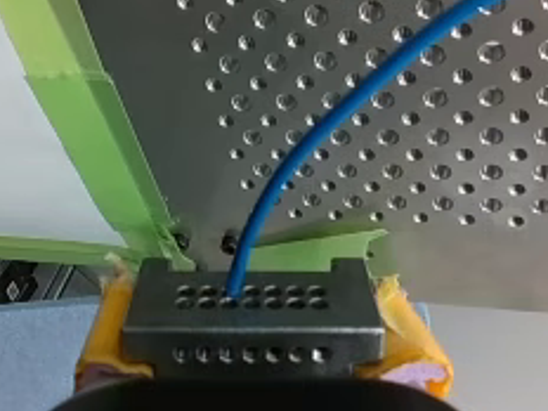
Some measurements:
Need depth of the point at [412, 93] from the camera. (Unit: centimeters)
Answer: 28.2 cm
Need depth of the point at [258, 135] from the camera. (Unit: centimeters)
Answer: 32.3 cm
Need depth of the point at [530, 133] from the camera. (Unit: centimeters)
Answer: 28.4 cm
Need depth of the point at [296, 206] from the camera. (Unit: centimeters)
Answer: 35.0 cm
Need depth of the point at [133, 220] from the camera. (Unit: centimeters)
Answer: 39.3 cm
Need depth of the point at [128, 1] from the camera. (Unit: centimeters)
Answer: 27.9 cm
